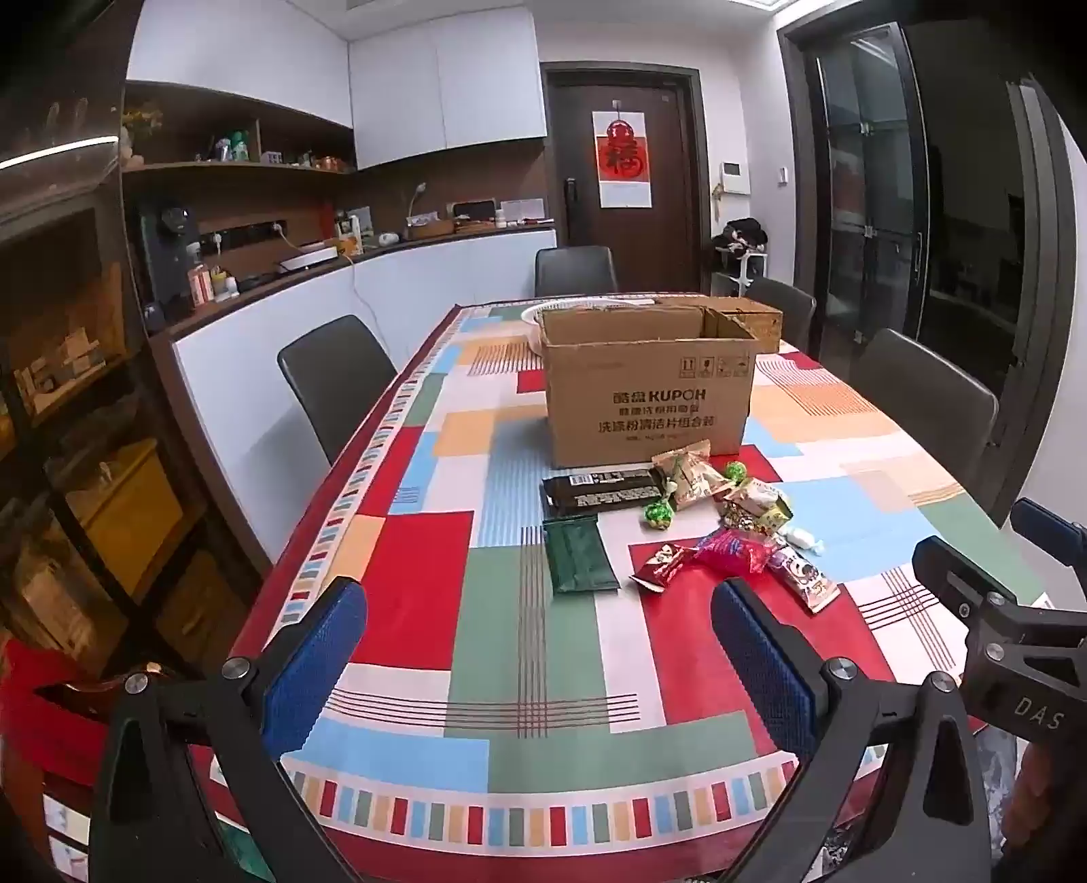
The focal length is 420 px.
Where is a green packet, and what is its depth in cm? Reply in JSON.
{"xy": [579, 562], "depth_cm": 34.3}
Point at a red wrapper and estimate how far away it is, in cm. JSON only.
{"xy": [654, 574], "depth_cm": 31.1}
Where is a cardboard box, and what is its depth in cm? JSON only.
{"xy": [639, 381], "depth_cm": 40.8}
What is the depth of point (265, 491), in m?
0.981
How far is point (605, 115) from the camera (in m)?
1.864
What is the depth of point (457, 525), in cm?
40.9
